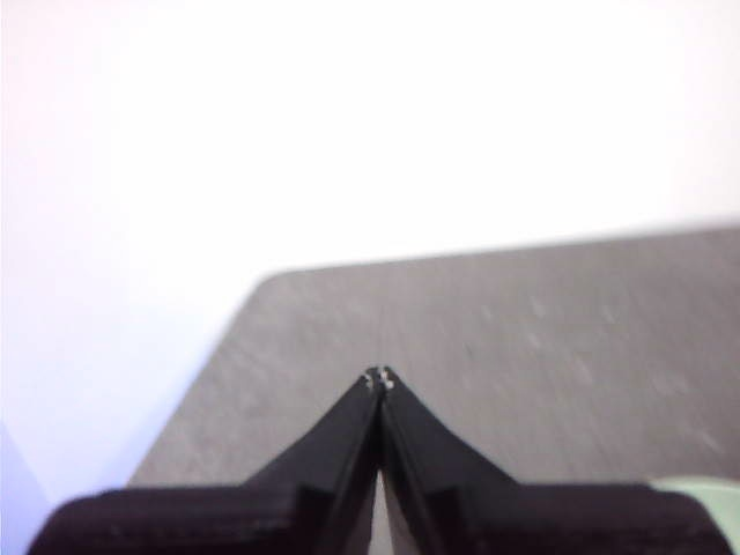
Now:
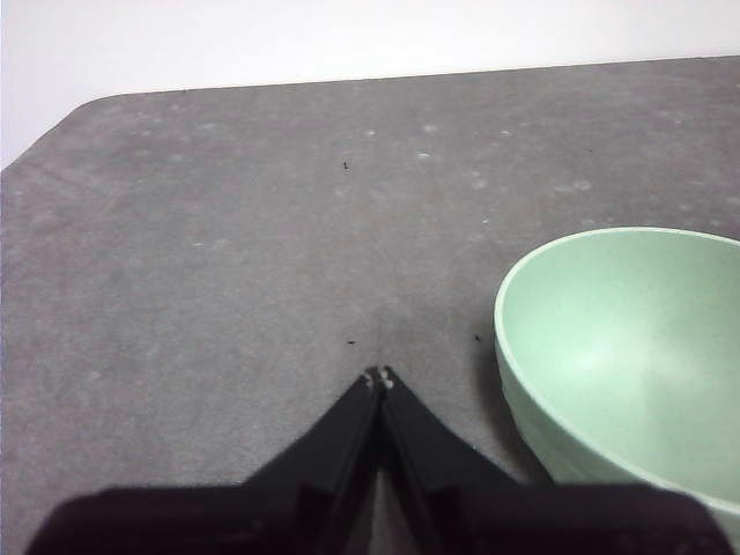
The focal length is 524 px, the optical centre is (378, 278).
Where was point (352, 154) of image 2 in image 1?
[472, 339]
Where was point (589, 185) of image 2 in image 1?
[685, 383]
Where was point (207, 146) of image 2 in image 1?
[358, 328]
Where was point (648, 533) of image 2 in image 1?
on the gripper
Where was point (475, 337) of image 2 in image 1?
hidden
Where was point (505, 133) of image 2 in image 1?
[609, 319]
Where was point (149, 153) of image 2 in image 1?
[316, 335]
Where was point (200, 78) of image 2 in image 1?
[348, 257]
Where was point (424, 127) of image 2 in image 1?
[535, 309]
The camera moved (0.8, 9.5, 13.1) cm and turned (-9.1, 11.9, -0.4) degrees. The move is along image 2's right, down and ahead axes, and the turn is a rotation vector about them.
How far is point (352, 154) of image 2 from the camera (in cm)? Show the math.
In image 1: (472, 339)
Lens distortion: small
With the camera's turn undone = (472, 339) rotated by (9.1, -11.9, 0.4) degrees = (362, 255)
Disparity in y = 255 − 154 = 101 px
Pixels from centre = 255 − 278 = -23 px
Depth = (focal length × move down − pixels from centre × move ahead) ÷ disparity = (524 × 9.5 − (-23) × 13.1) ÷ 101 = (4978 − (-301.3)) ÷ 101 = 5279.3 ÷ 101 = 52.3 cm
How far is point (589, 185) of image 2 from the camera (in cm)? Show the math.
In image 1: (685, 383)
Lens distortion: small
With the camera's turn undone = (685, 383) rotated by (9.1, -11.9, 0.4) degrees = (549, 294)
Disparity in y = 294 − 185 = 109 px
Pixels from centre = 294 − 278 = 16 px
Depth = (focal length × move down − pixels from centre × move ahead) ÷ disparity = (524 × 9.5 − 16 × 13.1) ÷ 109 = (4978 − 209.6) ÷ 109 = 4768.4 ÷ 109 = 43.7 cm
